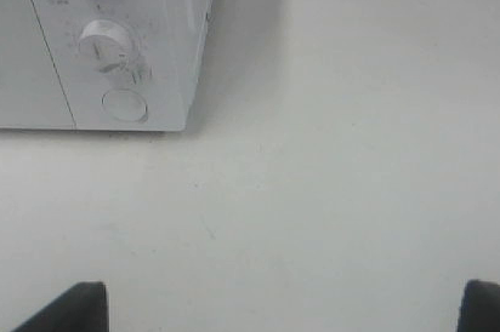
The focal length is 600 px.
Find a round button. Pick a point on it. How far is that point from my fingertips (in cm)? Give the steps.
Where the fingertips would meet: at (285, 325), depth ≈ 12.0 cm
Round button: at (126, 106), depth ≈ 49.4 cm
Ahead = object depth - fingertip depth = 49.4 - 12.0 = 37.4 cm
Right of the fingertips ≈ -12.8 cm
Down from the fingertips ≈ -8.2 cm
Straight-line distance = √(ahead² + right² + down²) = √(37.4² + (-12.8)² + (-8.2)²) = 40.4 cm
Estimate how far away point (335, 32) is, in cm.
63.8
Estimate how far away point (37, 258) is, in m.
0.451
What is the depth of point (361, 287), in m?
0.434
